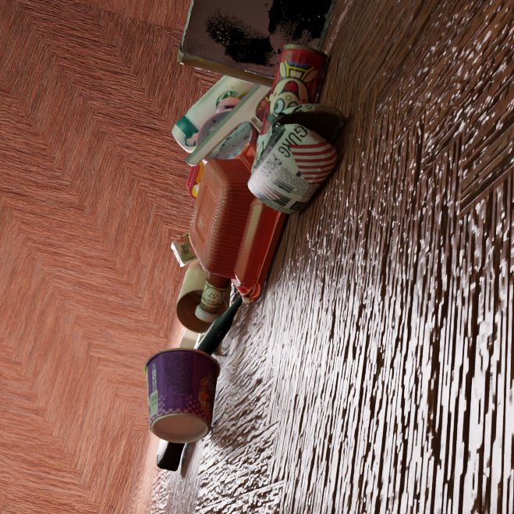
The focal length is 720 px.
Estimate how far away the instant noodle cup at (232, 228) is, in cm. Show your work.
Edge pixels: (245, 154), (246, 301)
True size: about 18.3 cm
Apparent size = sqrt((246 - 245)^2 + (301 - 154)^2) = 147 px
Depth = focal length * true size / apparent size = 720 * 18.3 / 147 = 89.6 cm
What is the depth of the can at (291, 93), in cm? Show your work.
Edge pixels: (303, 45), (257, 157)
True size: about 14.1 cm
Apparent size = sqrt((303 - 257)^2 + (157 - 45)^2) = 121 px
Depth = focal length * true size / apparent size = 720 * 14.1 / 121 = 83.9 cm
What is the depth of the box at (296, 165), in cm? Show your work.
Edge pixels: (328, 106), (272, 208)
True size: about 11.1 cm
Apparent size = sqrt((328 - 272)^2 + (208 - 106)^2) = 116 px
Depth = focal length * true size / apparent size = 720 * 11.1 / 116 = 68.9 cm
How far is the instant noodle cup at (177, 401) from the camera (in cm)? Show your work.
Edge pixels: (180, 348), (180, 443)
True size: about 13.3 cm
Apparent size = 443 - 348 = 95 px
Depth = focal length * true size / apparent size = 720 * 13.3 / 95 = 100.8 cm
